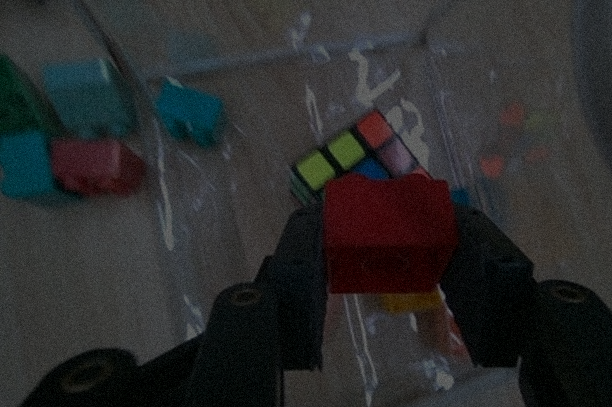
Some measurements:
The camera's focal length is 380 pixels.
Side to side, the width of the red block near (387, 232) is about 3.1 centimeters.
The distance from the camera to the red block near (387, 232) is 8.7 centimeters.
